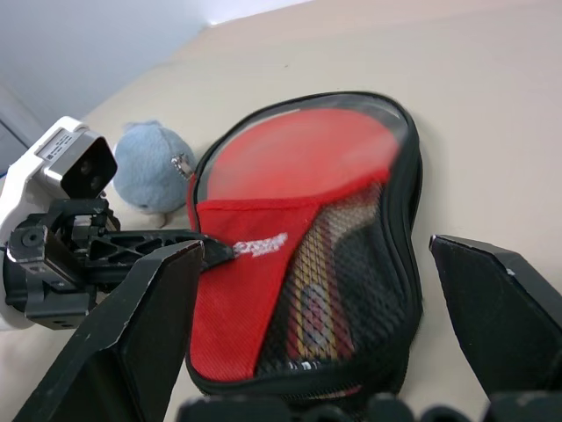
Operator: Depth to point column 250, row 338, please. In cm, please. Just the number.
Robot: 15.9
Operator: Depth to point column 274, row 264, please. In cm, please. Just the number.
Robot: 18.4
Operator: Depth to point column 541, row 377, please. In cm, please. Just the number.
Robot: 6.2
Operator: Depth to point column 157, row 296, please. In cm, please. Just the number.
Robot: 7.1
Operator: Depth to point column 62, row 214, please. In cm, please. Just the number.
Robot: 17.4
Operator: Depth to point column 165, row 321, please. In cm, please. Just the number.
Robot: 7.4
